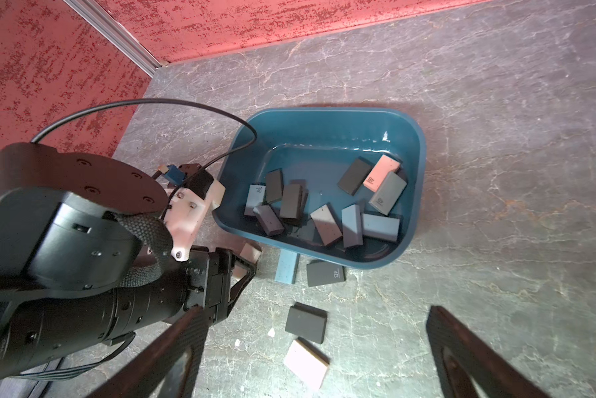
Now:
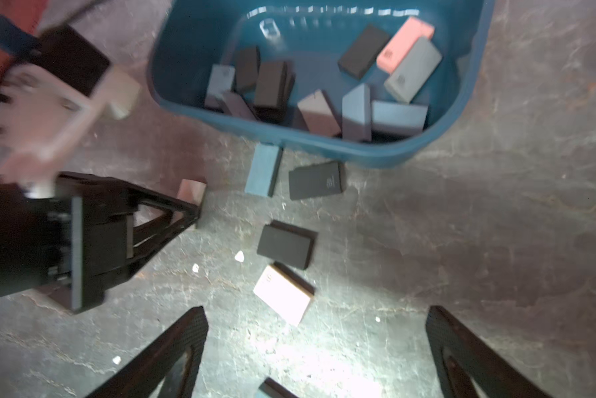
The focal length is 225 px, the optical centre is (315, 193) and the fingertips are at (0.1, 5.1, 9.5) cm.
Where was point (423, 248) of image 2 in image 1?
[407, 324]
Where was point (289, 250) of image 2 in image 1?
[309, 327]
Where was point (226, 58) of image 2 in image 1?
[259, 178]
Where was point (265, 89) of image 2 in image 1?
[287, 204]
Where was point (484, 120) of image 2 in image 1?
[441, 226]
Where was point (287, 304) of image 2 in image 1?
[310, 372]
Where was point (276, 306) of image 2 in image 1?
[301, 374]
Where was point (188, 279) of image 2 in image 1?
[231, 352]
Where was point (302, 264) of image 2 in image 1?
[319, 338]
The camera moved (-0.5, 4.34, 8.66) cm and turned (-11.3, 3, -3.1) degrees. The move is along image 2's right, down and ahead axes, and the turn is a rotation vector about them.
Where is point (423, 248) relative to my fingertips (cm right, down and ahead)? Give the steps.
In image 1: (407, 324)
Lens distortion: small
With the camera's turn undone = (407, 324) rotated by (11.3, -3, 3.1) degrees = (381, 272)
Shift in x = 381 - 423 = -42 px
Pixels from centre = 381 - 315 = 66 px
Depth = (focal length * move right - pixels from centre * move ahead) / shift = (225 * (-0.5) - 66 * 8.66) / (-42) = (-112.5 - 571.56) / (-42) = -684.06 / (-42) = 16.3 cm
Right of the camera ≈ 7.8 cm
Down from the camera ≈ 3.7 cm
From the fingertips = (right, down, depth) - fingertips = (7.8, 3.7, 16.3) - (0.1, 5.1, 9.5) = (7.7, -1.4, 6.8) cm
Between the fingers? no
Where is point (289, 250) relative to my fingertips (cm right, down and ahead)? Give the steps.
In image 1: (309, 327)
Lens distortion: small, but non-square pixels can throw off triangulation
Depth by eye ≈ 18.5 cm
Right of the camera ≈ -2.1 cm
Down from the camera ≈ 4.3 cm
From the fingertips = (right, down, depth) - fingertips = (-2.1, 4.3, 18.5) - (0.1, 5.1, 9.5) = (-2.2, -0.8, 9.0) cm
Between the fingers? no
